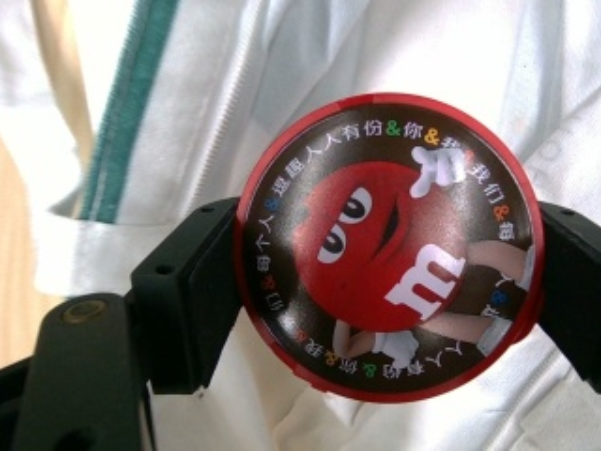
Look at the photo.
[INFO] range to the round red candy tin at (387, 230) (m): 0.076
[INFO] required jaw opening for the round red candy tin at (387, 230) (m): 0.059
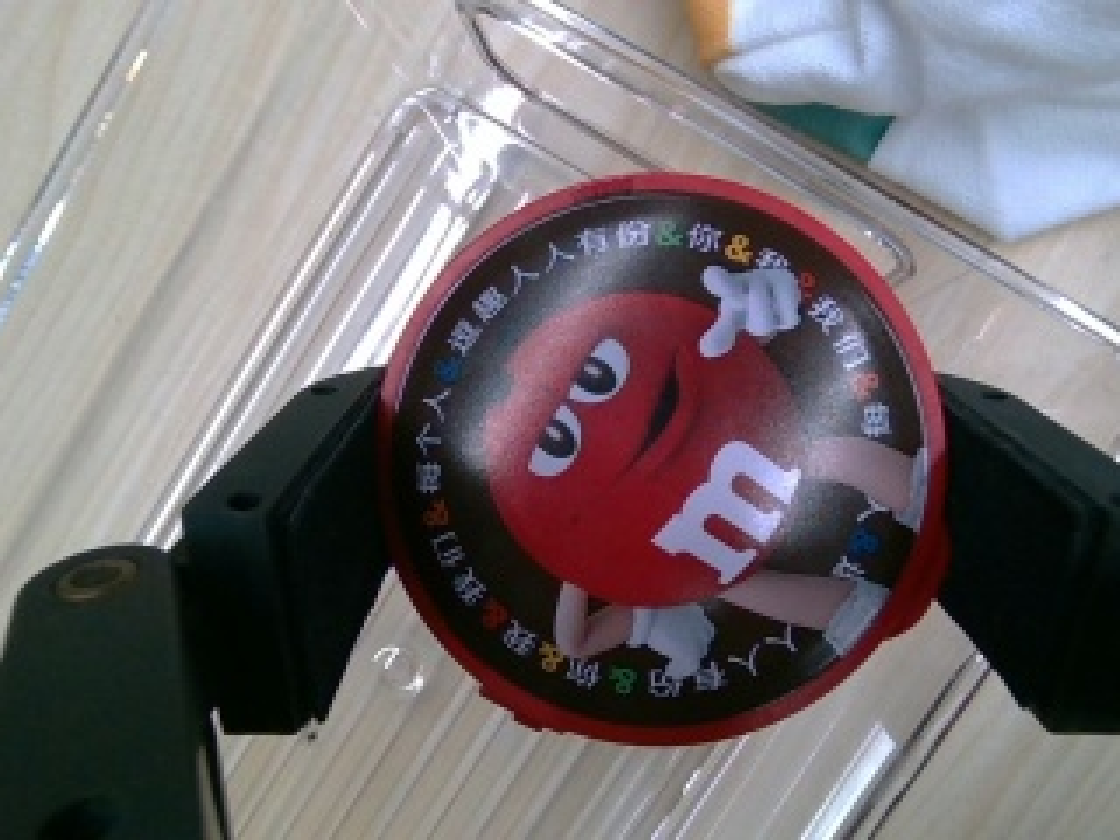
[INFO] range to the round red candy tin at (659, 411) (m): 0.076
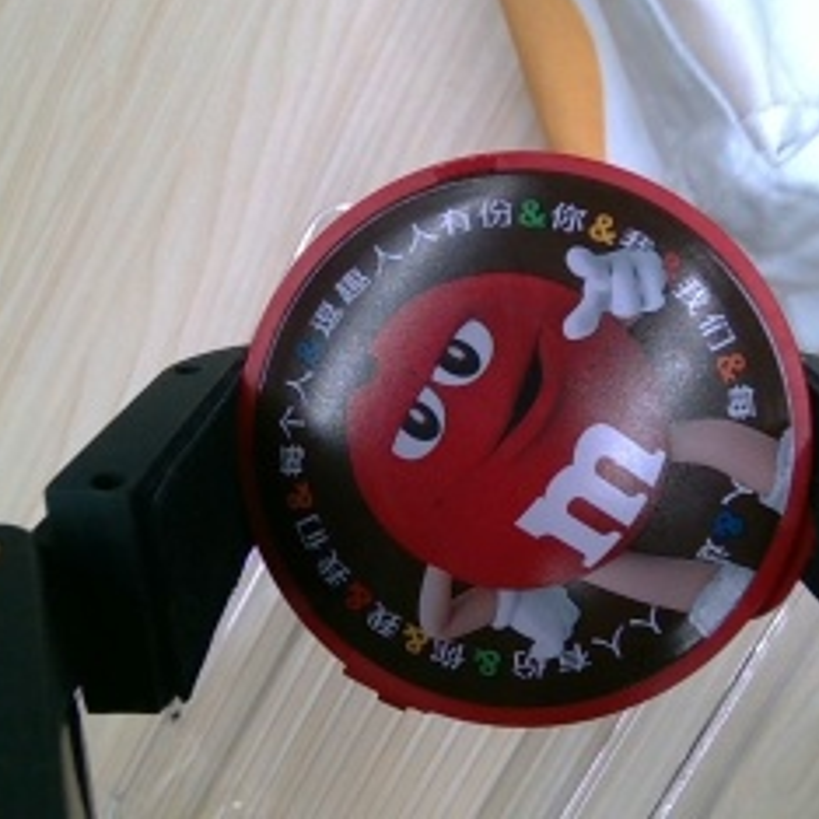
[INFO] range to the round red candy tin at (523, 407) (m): 0.076
